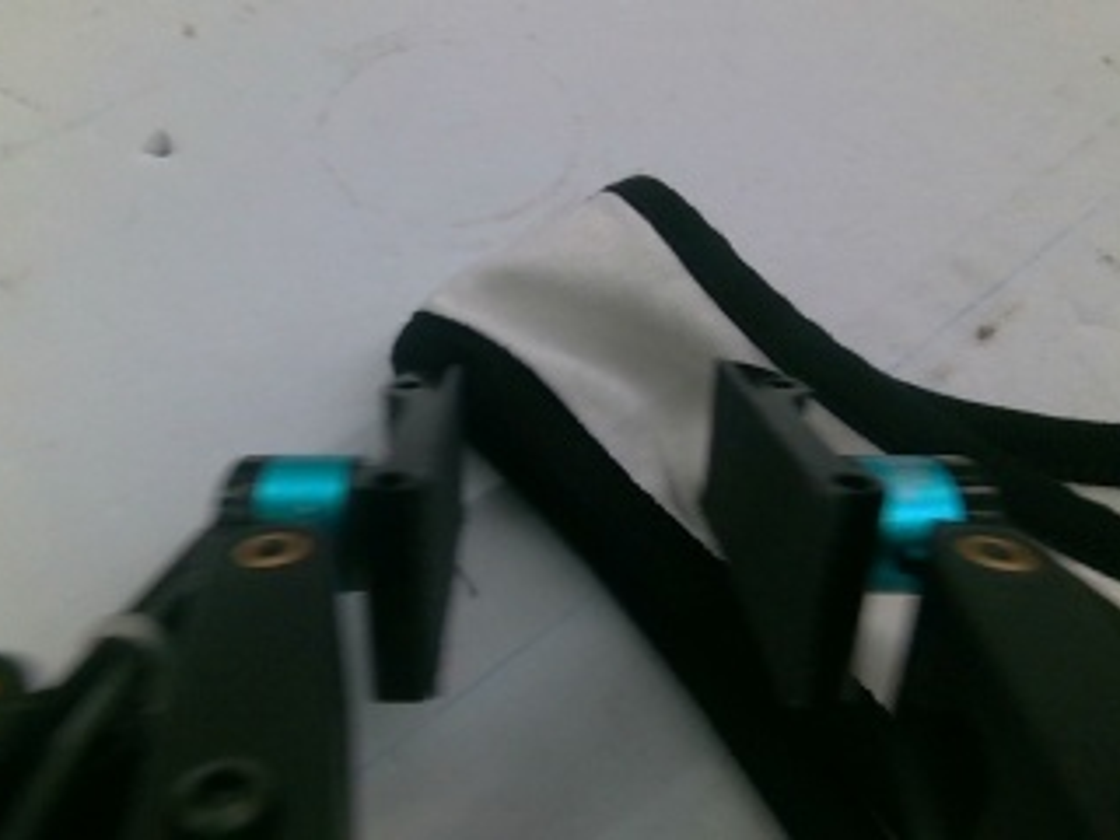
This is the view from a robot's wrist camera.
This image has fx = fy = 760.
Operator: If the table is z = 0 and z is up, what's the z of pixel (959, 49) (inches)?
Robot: 0.0
